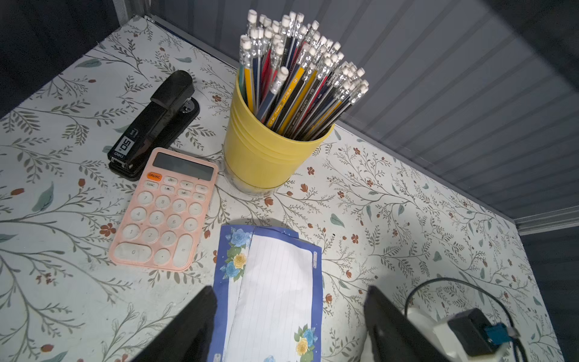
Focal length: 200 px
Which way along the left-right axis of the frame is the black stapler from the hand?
Left.
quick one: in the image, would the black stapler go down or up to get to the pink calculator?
Down.
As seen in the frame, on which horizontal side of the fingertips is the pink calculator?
Left.
